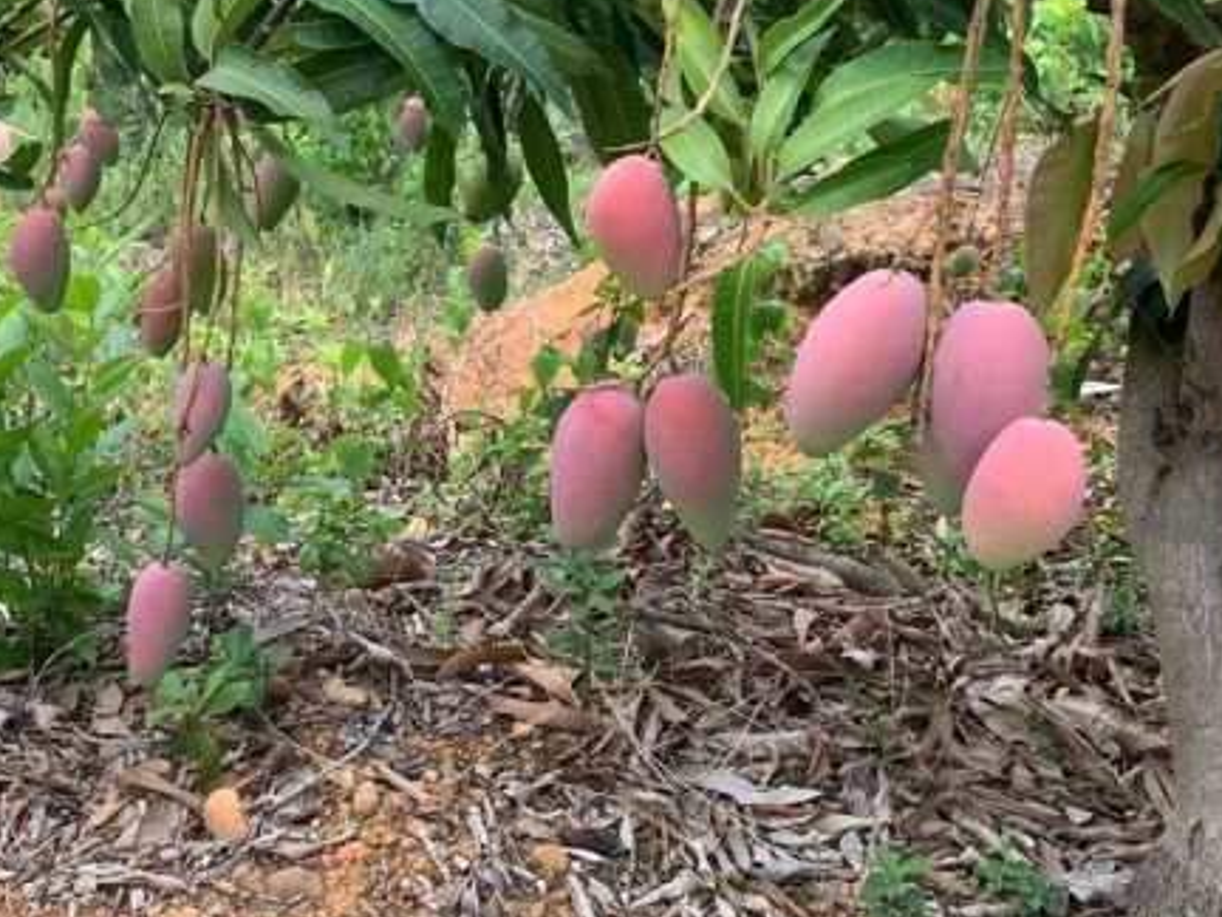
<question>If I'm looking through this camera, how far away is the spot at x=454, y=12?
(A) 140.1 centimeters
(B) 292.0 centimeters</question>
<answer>(A) 140.1 centimeters</answer>
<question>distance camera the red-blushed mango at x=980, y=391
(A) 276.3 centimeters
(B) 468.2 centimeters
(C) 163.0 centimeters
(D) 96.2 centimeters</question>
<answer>(D) 96.2 centimeters</answer>
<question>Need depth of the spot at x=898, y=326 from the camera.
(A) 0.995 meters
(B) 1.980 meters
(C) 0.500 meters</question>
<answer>(A) 0.995 meters</answer>
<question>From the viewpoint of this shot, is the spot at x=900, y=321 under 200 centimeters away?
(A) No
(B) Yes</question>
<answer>(B) Yes</answer>
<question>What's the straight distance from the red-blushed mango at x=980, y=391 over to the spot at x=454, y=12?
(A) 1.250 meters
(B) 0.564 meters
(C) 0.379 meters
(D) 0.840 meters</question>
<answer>(B) 0.564 meters</answer>
